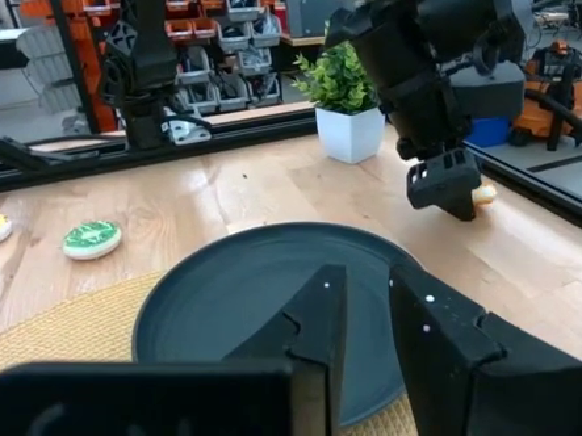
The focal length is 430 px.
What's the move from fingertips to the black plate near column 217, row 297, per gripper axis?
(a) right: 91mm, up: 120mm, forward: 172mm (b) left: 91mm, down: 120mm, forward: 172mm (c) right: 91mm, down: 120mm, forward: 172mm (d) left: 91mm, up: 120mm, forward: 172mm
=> b
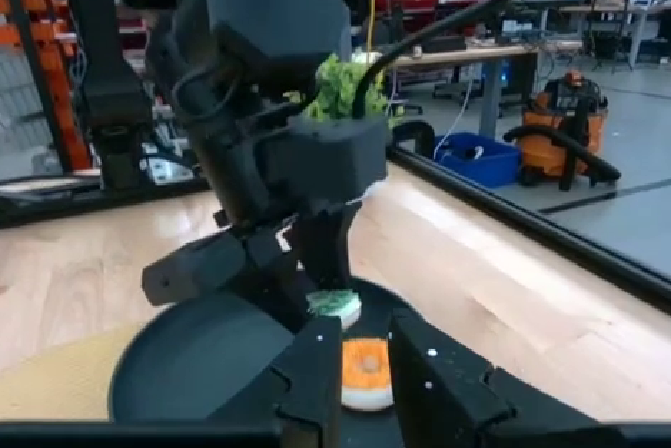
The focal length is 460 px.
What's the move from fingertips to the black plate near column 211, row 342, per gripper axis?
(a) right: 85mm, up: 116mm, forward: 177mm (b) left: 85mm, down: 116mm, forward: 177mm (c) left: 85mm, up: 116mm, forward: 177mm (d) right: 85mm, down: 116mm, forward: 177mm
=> b
